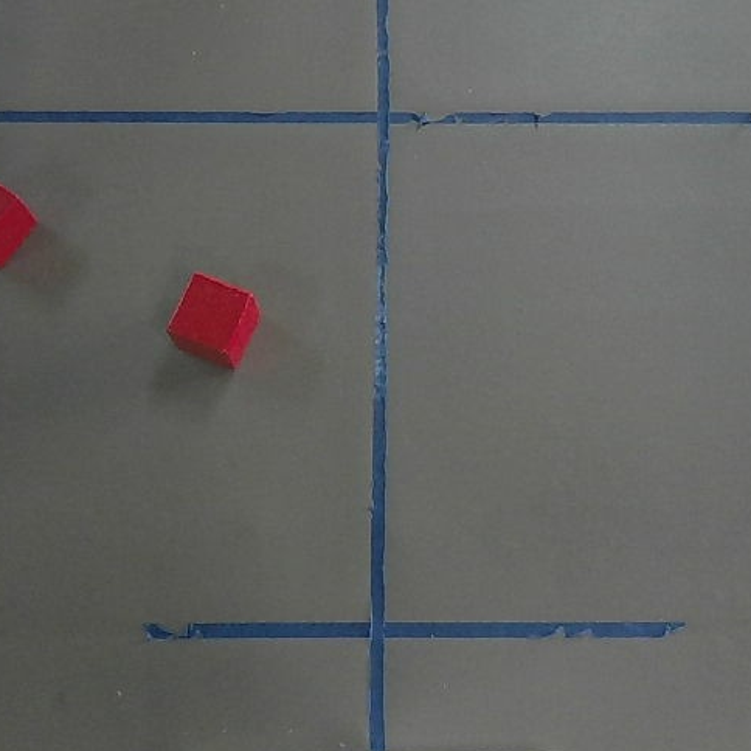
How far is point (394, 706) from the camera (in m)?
0.736
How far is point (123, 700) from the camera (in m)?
0.738
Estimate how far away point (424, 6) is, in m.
0.936
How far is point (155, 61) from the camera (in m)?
0.920
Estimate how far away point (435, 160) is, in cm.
88.5
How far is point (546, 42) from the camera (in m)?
0.928
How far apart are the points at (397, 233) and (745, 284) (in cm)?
27.6
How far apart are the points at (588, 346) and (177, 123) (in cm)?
38.0
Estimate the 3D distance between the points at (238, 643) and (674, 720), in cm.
30.3
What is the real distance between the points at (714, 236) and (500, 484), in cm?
26.4
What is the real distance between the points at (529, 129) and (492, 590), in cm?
36.6
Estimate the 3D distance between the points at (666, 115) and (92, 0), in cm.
49.8
